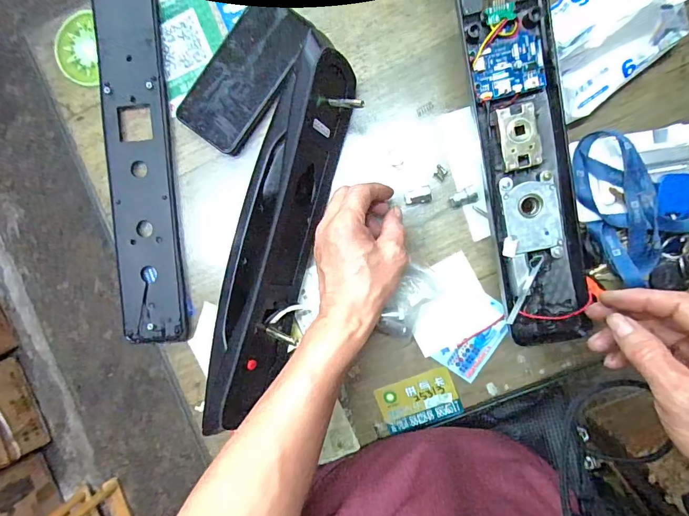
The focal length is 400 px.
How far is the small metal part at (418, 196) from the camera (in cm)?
40.9
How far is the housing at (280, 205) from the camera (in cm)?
40.0
